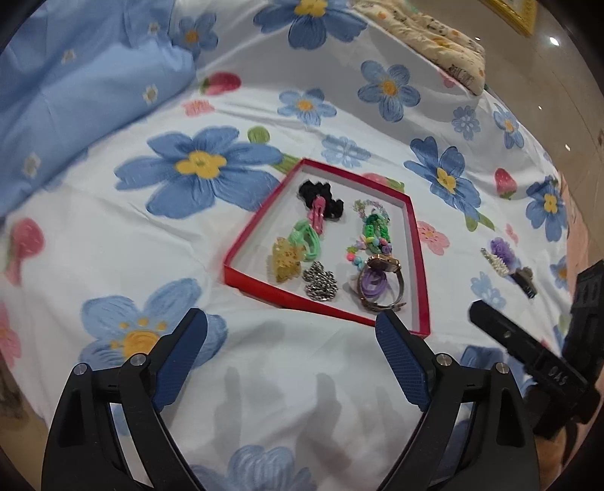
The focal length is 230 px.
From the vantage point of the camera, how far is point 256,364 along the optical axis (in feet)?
0.449

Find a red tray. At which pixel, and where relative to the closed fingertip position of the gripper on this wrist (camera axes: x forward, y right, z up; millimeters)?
(249, 242), offset (129, -46, 42)

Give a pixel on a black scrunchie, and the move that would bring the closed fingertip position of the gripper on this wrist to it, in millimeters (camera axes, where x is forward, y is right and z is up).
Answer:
(321, 196), offset (209, 45, 111)

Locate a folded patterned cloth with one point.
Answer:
(442, 42)

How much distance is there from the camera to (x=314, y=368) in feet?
0.476

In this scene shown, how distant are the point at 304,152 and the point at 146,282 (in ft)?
1.270

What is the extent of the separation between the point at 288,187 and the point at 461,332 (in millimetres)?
326

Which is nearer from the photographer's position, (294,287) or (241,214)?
(294,287)

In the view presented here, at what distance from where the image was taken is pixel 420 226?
0.371m

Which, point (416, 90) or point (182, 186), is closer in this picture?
point (182, 186)

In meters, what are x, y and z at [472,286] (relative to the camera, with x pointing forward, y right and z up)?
(0.293, 0.296, -0.063)

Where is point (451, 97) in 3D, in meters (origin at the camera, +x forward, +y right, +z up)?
(0.437, 0.454, 0.428)

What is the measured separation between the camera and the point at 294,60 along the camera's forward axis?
444 millimetres

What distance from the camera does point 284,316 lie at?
165mm

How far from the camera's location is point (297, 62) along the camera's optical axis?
0.448 metres

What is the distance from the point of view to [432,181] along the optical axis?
49.6 cm

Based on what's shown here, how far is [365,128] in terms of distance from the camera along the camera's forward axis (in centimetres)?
52.0

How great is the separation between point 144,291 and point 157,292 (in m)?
0.016

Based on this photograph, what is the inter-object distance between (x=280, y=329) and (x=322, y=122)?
500 mm

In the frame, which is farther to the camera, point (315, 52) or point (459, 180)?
point (459, 180)
